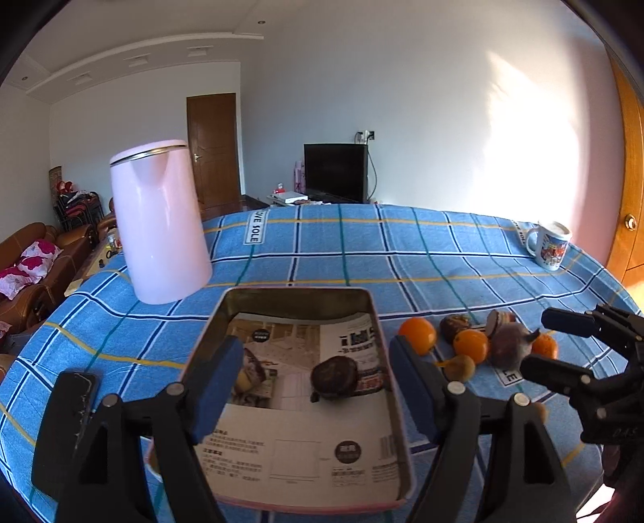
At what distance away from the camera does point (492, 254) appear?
1.361 feet

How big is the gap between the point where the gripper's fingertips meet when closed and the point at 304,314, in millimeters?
136

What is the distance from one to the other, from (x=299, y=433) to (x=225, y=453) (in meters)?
0.06

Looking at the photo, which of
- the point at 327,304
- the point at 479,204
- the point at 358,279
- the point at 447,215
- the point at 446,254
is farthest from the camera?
the point at 479,204

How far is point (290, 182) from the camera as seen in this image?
2790 mm

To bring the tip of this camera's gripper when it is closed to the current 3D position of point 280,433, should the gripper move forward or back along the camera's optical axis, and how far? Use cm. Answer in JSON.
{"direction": "forward", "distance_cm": 2.4}

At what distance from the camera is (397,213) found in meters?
0.46

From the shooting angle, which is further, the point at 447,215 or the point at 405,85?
the point at 405,85

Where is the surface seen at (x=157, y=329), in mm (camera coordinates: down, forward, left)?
(66, 248, 189)

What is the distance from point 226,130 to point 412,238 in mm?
4342

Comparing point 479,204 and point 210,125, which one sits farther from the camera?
point 210,125

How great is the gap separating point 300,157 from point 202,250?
7.967 feet

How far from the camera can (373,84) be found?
1348 millimetres

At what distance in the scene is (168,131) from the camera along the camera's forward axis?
294.9 centimetres

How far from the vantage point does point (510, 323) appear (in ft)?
0.62

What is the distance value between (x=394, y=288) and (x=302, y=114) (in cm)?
251.2

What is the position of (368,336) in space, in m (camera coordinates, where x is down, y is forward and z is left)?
(0.060, 0.232, -0.052)

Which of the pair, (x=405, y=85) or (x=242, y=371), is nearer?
(x=242, y=371)

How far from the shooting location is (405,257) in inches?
15.75

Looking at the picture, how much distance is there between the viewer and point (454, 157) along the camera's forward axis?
1.12 m

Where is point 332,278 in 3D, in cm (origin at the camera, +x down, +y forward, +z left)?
(0.4, 35.0, -2.5)

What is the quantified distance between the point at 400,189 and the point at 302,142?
1.34 meters

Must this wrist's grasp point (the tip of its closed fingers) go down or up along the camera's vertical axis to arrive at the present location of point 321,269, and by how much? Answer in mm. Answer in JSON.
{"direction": "up", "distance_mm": 43}

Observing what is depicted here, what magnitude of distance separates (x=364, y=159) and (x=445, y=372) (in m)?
1.59

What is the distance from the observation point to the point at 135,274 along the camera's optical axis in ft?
0.92

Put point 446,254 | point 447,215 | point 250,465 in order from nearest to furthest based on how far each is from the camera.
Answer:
point 250,465
point 446,254
point 447,215

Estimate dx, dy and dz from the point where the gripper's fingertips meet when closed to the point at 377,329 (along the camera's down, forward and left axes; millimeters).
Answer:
(11, 72, -53)
